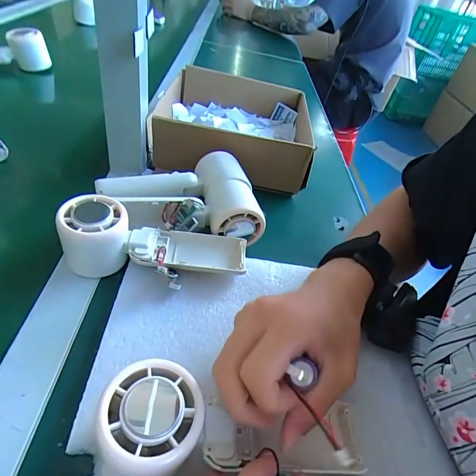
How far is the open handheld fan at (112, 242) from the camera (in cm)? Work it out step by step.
Endpoints: (57, 231), (245, 255)
Actual size ≈ 17.5 cm
Size in the image = √((245 - 57)² + (255 - 231)²) = 190 px
Focal length ≈ 330 px
Distance from the camera = focal length · actual size / size in the image = 330 · 17.5 / 190 = 30.4 cm
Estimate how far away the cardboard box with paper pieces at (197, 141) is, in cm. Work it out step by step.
Endpoints: (147, 120), (315, 151)
Actual size ≈ 25.6 cm
Size in the image = √((315 - 147)² + (151 - 120)²) = 171 px
Distance from the camera = focal length · actual size / size in the image = 330 · 25.6 / 171 = 49.4 cm
